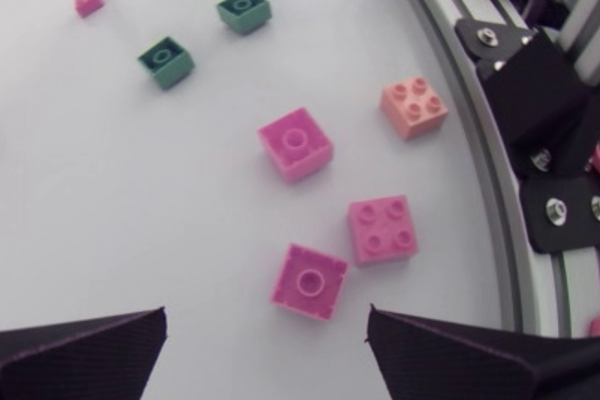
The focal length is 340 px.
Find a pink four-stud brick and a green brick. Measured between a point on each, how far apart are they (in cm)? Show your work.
Pink four-stud brick: at (380, 222), depth ≈ 16.7 cm
Green brick: at (168, 62), depth ≈ 22.2 cm
Offset in the image plane ≈ 17.7 cm
Depth offset = 22.2 - 16.7 = 5.5 cm
Total distance = √(offset in the image plane² + depth offset²) = √(17.7² + 5.5²) = 18.5 cm
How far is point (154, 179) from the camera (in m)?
0.217
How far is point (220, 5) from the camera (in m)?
0.230
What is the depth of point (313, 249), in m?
0.172
